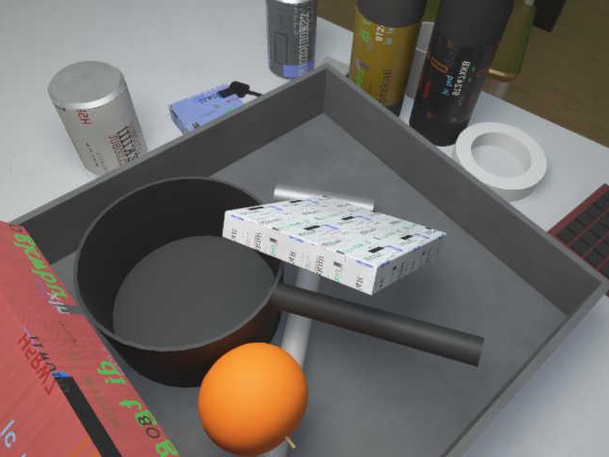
**If you measured straight from the key at (242, 89) to the box at (336, 240) with a ruler, what would you get?**
393 millimetres

**In this picture, how far from the camera is the spot at pixel (313, 232)?**
377 millimetres

**Which is closer to the camera if you compare the spot at pixel (101, 56) and the can at (98, 114)?**
The can at (98, 114)

**Answer this for the image: the key at (242, 89) closer to the camera than the spot at pixel (414, 453)? (Y/N)**
N

